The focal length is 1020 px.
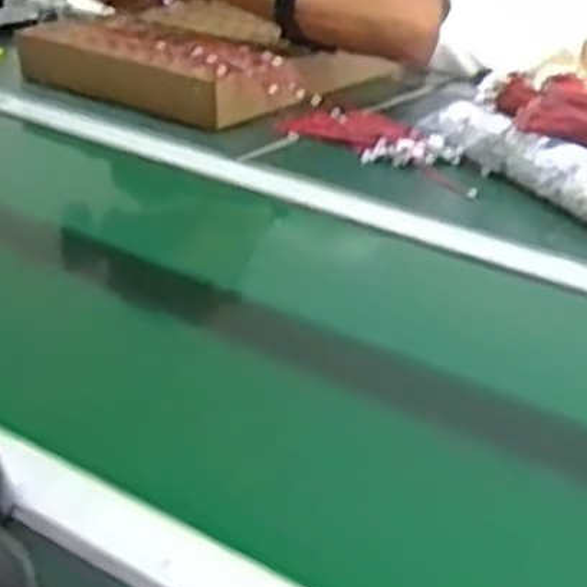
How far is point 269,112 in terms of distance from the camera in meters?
1.091

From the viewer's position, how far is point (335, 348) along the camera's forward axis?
83.7 cm

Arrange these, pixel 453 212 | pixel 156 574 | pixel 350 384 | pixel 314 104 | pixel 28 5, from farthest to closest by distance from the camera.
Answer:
pixel 28 5, pixel 314 104, pixel 453 212, pixel 350 384, pixel 156 574

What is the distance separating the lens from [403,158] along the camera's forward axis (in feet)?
3.346

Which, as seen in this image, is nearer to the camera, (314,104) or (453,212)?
(453,212)

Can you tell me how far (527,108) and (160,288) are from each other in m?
0.698

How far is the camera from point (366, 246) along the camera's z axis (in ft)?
4.332

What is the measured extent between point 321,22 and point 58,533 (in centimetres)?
77.5

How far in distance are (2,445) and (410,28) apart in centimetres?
79.7

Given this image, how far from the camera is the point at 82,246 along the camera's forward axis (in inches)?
51.07

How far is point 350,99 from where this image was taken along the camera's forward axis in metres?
1.220

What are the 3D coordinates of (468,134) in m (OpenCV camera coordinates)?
(0.175, -0.159, 1.030)

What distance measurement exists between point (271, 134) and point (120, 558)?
26.11 inches

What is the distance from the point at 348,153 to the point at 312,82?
0.181 metres

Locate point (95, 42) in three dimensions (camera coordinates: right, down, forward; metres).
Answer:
(-0.233, -0.295, 1.218)

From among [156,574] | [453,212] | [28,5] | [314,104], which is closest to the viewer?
[156,574]

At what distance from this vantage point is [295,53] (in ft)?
3.825

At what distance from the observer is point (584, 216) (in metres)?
0.899

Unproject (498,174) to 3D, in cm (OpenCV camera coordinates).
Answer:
(19.9, -11.5, 99.4)

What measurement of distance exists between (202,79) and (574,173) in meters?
0.376

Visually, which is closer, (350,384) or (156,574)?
(156,574)

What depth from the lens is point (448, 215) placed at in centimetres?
94.2
